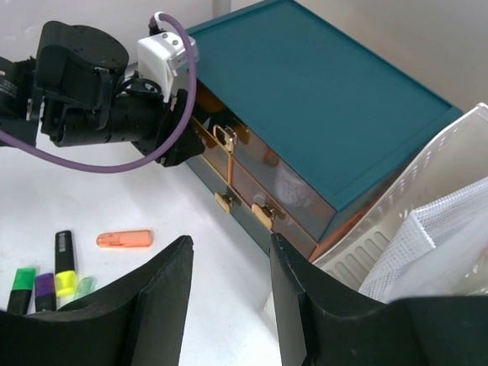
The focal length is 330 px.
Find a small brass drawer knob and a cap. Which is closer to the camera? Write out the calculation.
Small brass drawer knob: at (264, 213), depth ≈ 42.7 cm
Cap: at (128, 238), depth ≈ 52.3 cm
Depths: 42.7 < 52.3
Closer: small brass drawer knob
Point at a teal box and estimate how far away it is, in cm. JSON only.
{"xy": [343, 116], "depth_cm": 38.5}
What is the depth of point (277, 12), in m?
0.493
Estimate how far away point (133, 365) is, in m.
0.067
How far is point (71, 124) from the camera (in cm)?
32.7
